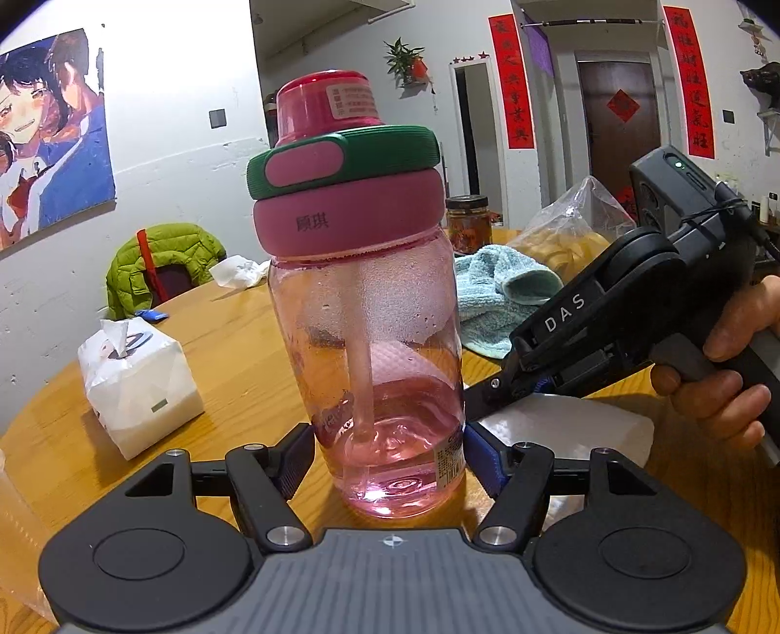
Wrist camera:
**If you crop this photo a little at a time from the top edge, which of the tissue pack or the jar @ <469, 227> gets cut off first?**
The jar.

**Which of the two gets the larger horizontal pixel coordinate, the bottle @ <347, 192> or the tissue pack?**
The bottle.

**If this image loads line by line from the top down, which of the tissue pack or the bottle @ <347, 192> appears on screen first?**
The bottle.

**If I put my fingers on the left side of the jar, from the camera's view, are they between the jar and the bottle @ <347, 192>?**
Yes.

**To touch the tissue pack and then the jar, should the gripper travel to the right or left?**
Right.

